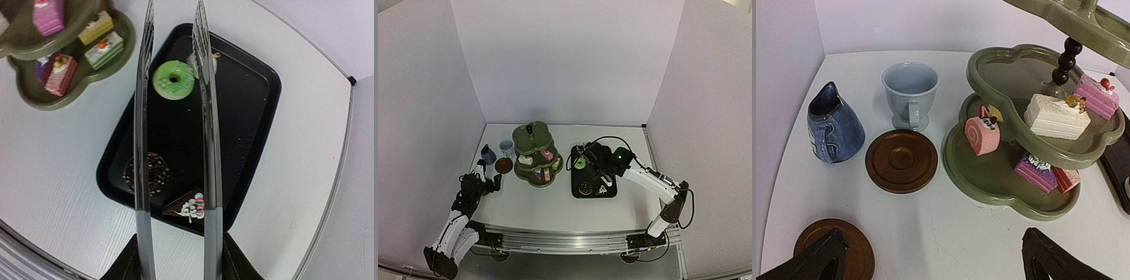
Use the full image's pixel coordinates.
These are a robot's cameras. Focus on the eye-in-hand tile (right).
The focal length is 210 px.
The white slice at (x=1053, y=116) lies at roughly 185 mm from the camera.
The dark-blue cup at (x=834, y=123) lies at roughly 255 mm from the camera.
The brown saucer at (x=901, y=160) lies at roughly 309 mm from the camera.
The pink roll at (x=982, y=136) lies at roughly 312 mm from the camera.
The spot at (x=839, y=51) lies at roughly 503 mm from the camera.
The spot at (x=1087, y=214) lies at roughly 291 mm from the camera.
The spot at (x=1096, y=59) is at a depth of 646 mm.
